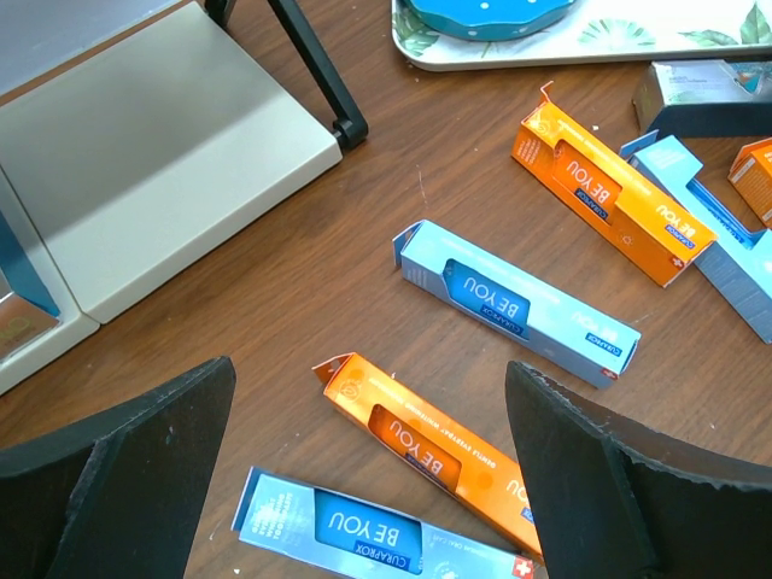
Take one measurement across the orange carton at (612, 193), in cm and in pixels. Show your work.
Actual size ≈ 15.7 cm
Endpoints: (528, 117), (689, 264)
Apparent size = √((689 − 528)² + (264 − 117)²) = 218 px
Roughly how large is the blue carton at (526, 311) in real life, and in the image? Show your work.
Actual size ≈ 17.0 cm
Endpoints: (393, 240), (628, 365)
Apparent size = √((628 − 393)² + (365 − 240)²) = 266 px
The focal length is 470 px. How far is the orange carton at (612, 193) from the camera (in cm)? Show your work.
Depth = focal length × actual size / apparent size = 470 × 15.7 / 218 = 33.8 cm
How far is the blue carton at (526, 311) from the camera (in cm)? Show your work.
Depth = focal length × actual size / apparent size = 470 × 17.0 / 266 = 30.0 cm
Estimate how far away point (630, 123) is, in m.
0.40
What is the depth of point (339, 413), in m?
0.32
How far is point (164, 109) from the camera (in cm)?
40.6
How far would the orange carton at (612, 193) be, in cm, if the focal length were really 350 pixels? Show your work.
Depth = focal length × actual size / apparent size = 350 × 15.7 / 218 = 25.2 cm
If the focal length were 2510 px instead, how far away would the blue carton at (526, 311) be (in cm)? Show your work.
Depth = focal length × actual size / apparent size = 2510 × 17.0 / 266 = 160.4 cm
